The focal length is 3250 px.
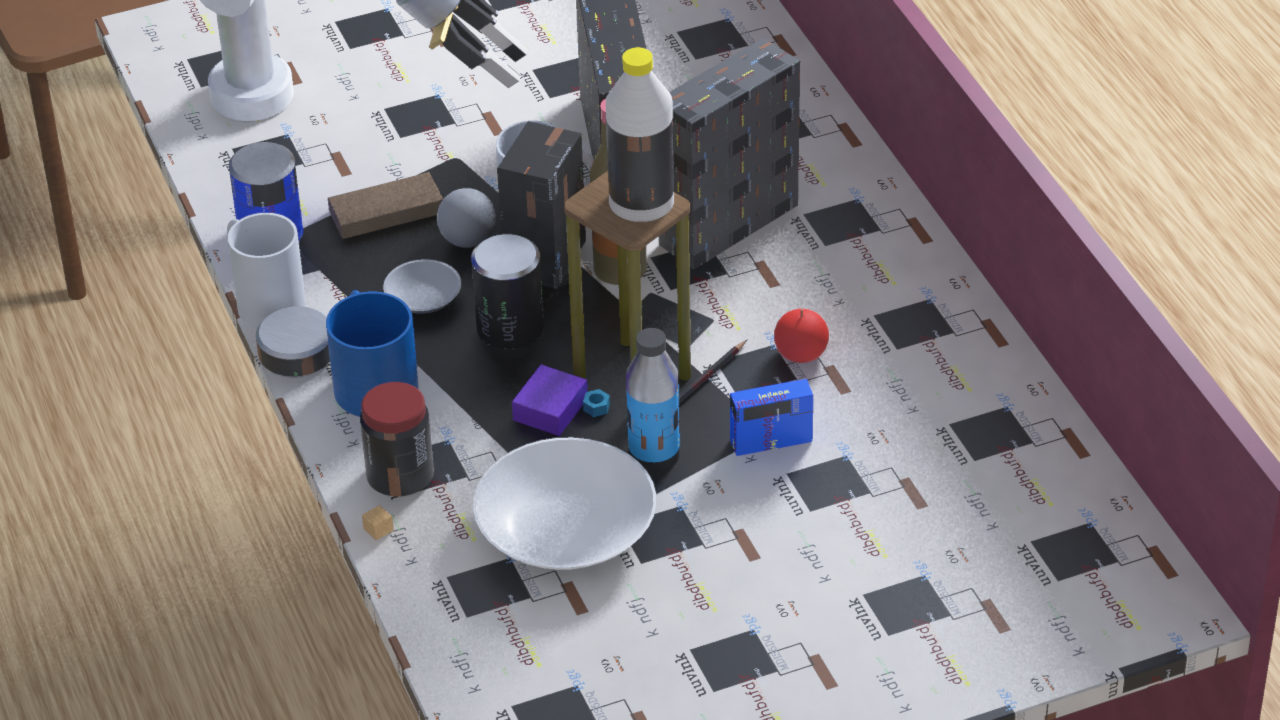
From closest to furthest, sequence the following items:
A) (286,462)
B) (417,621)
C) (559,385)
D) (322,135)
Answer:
(417,621), (559,385), (322,135), (286,462)

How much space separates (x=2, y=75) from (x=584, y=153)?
6.380ft

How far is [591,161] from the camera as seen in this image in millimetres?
3688

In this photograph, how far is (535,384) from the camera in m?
3.47

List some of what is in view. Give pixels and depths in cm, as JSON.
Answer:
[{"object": "cube", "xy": [377, 522], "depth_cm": 332.9}, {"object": "pencil", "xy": [710, 371], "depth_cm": 350.5}]

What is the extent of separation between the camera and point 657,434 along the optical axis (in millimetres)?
3368

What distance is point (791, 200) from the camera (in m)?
3.71

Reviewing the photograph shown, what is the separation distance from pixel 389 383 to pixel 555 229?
0.32 m

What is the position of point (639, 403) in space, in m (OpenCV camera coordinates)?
(-0.001, 0.045, 3.342)

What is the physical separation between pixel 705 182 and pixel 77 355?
1.57m

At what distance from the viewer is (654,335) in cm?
331.4

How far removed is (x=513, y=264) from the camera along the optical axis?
3487 millimetres

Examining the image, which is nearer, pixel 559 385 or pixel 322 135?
pixel 559 385

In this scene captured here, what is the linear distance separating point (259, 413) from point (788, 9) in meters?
1.17

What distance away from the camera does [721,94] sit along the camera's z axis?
3.54m

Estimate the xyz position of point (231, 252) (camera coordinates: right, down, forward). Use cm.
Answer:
(-44.5, -11.7, 353.3)

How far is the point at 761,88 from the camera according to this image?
139.97 inches

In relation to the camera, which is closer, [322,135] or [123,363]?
[322,135]
